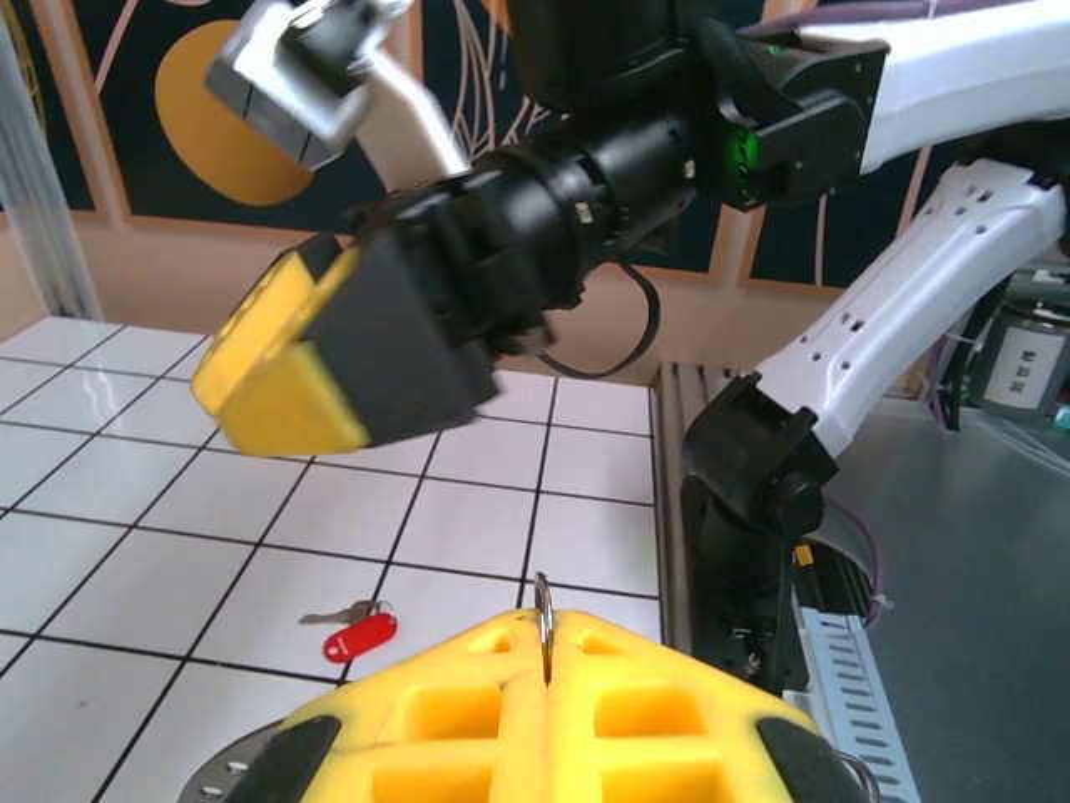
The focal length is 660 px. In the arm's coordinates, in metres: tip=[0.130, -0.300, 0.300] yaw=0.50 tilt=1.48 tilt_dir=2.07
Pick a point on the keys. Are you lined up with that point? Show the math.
Keys: at (355, 633)
Going straight down, the gripper lands: below the picture
Offset right in the picture ≈ -0.101 m
Offset up in the picture ≈ 0.225 m
Picture right, in the arm's axes = (cos(yaw), sin(yaw)) = (cos(0.50), sin(0.50)) = (0.878, 0.479)
Picture up, in the arm's axes = (-sin(yaw), cos(yaw)) = (-0.479, 0.878)
Move = offset right × picture right + offset up × picture up = -0.101 × (0.878, 0.479) + 0.225 × (-0.479, 0.878) = (-0.196, 0.149) m
Goal = tip + move = (0.130, -0.300) + (-0.196, 0.149) = (-0.066, -0.151) m
Length of the move = √((-0.196)² + 0.149²) = 0.246 m
Lined up (within 0.02 m)? 0.246 ≥ 0.02, so no
